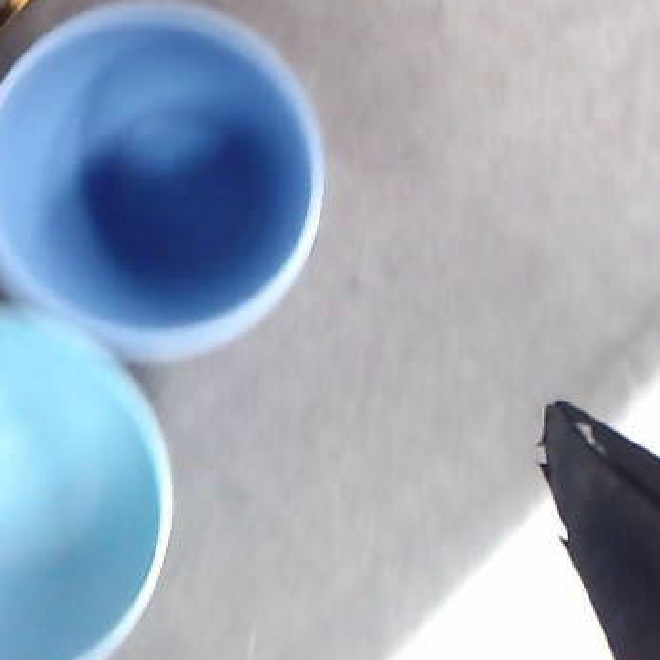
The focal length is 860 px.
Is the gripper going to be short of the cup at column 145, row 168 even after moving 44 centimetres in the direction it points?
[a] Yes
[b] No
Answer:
[b] No
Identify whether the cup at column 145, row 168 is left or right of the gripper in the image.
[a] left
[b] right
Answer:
[a] left
